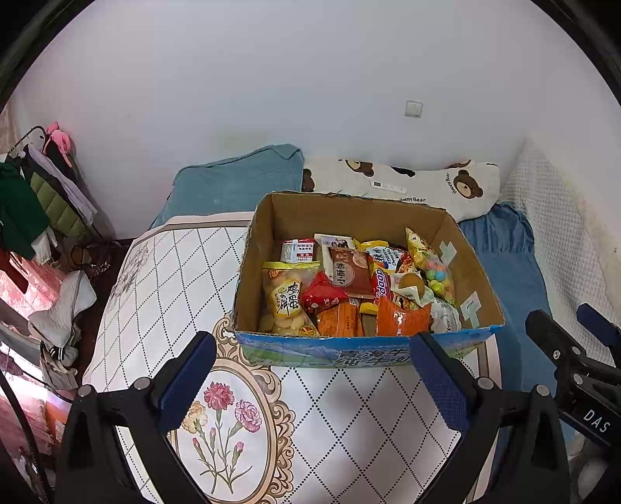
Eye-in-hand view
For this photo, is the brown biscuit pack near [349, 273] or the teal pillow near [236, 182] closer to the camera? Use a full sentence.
For the brown biscuit pack near [349, 273] versus the teal pillow near [236, 182], closer to the camera is the brown biscuit pack.
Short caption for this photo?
Box of snacks on a table
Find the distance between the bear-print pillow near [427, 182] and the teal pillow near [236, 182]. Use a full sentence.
The Euclidean distance from the bear-print pillow near [427, 182] to the teal pillow near [236, 182] measures 89.5 cm.
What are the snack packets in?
An open cardboard box
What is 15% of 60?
15% of 60 is 9.
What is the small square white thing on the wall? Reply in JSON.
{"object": "wall switch"}
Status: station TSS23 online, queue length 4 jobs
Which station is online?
TSS23
